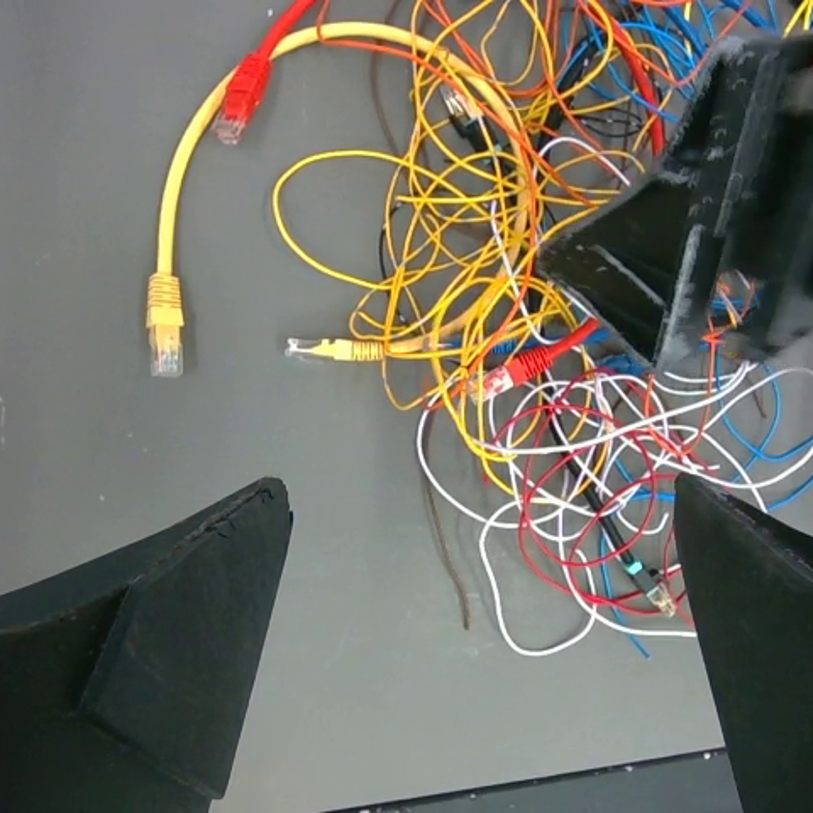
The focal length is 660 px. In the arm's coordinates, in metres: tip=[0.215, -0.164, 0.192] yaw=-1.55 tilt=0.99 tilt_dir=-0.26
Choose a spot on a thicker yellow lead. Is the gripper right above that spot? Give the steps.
Thicker yellow lead: pixel (173, 187)
Going straight down, the gripper lands at: (339, 468)
Error right in the image ≈ -0.075 m
Error up in the image ≈ 0.123 m
Image right, in the arm's axes = (cos(yaw), sin(yaw)) = (cos(-1.55), sin(-1.55)) = (0.021, -1.000)
Image up, in the arm's axes = (-sin(yaw), cos(yaw)) = (1.000, 0.021)
Move = error right × image right + error up × image up = -0.075 × (0.021, -1.000) + 0.123 × (1.000, 0.021) = (0.121, 0.078) m
Target = tip + move = (0.215, -0.164) + (0.121, 0.078) = (0.336, -0.086) m
Length of the move = √(0.121² + 0.078²) = 0.144 m
Lined up (within 0.02 m)? 0.144 ≥ 0.02, so no
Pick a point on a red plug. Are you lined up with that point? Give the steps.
Red plug: pixel (248, 87)
Going straight down, the gripper lands at: (339, 468)
Error right in the image ≈ -0.047 m
Error up in the image ≈ 0.165 m
Image right, in the arm's axes = (cos(yaw), sin(yaw)) = (cos(-1.55), sin(-1.55)) = (0.021, -1.000)
Image up, in the arm's axes = (-sin(yaw), cos(yaw)) = (1.000, 0.021)
Move = error right × image right + error up × image up = -0.047 × (0.021, -1.000) + 0.165 × (1.000, 0.021) = (0.164, 0.050) m
Target = tip + move = (0.215, -0.164) + (0.164, 0.050) = (0.379, -0.114) m
Length of the move = √(0.164² + 0.050²) = 0.171 m
Lined up (within 0.02 m)? 0.171 ≥ 0.02, so no
